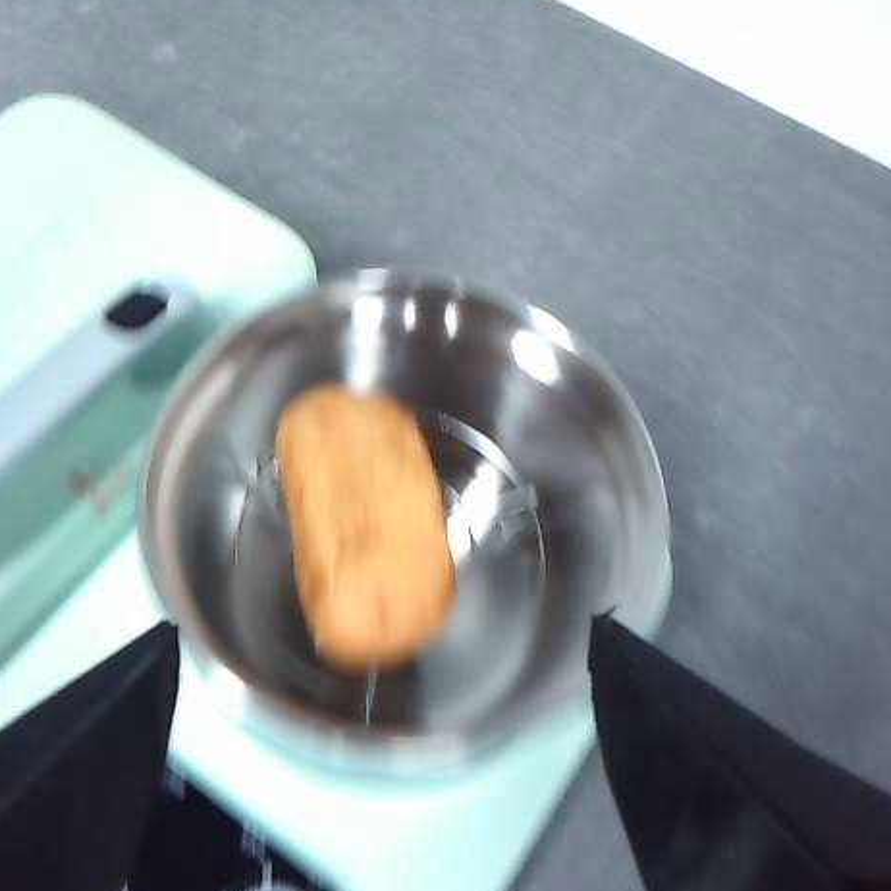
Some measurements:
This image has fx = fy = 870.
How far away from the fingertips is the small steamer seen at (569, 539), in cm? Approx. 18.9 cm.
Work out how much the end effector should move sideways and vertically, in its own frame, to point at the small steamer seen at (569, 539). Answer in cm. Right: 6.4 cm; down: 6.9 cm.
